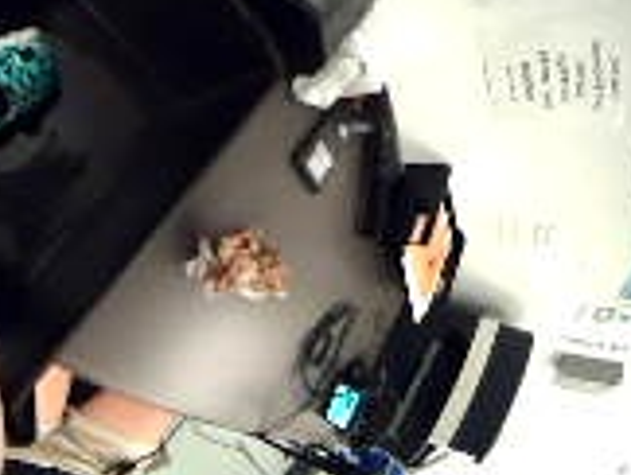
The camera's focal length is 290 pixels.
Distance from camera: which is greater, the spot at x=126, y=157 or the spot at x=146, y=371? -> the spot at x=146, y=371
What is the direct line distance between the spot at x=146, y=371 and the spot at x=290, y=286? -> roughly 28.9 cm
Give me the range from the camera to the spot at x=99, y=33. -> roughly 19.5 cm
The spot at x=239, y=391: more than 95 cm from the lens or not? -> no
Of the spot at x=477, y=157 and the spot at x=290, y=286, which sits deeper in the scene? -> the spot at x=477, y=157
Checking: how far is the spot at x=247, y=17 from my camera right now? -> roughly 15.4 cm
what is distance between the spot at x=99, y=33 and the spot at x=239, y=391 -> roughly 58.4 cm
